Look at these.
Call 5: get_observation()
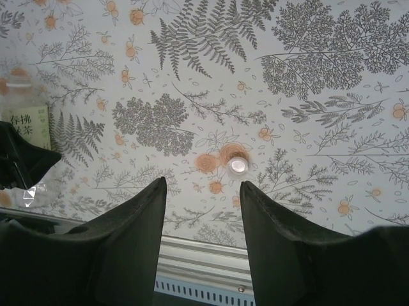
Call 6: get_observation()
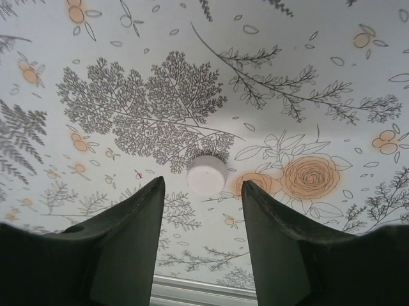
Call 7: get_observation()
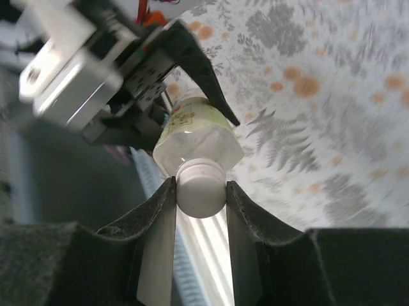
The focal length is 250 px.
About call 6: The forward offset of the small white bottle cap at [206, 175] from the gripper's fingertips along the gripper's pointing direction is one inch.
